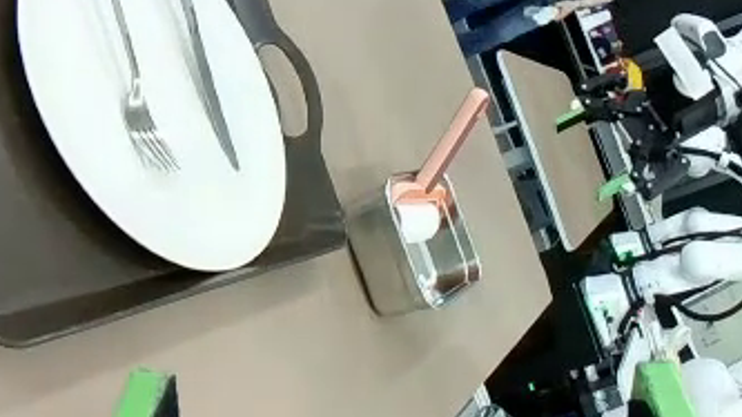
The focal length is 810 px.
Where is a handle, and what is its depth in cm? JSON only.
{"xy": [477, 99], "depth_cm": 76.1}
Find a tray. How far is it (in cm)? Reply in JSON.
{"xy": [43, 270], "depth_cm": 38.8}
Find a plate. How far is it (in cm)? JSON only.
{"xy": [206, 215], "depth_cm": 51.2}
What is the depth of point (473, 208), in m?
1.080
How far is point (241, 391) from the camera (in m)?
0.503
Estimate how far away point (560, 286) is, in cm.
218.0
